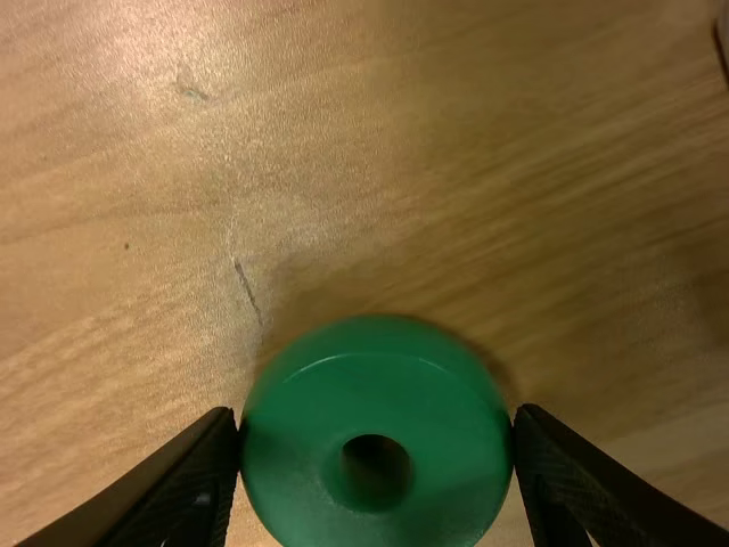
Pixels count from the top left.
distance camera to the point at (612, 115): 90 mm
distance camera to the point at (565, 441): 71 mm
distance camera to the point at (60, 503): 118 mm
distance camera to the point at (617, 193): 93 mm
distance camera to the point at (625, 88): 88 mm
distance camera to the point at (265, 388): 88 mm
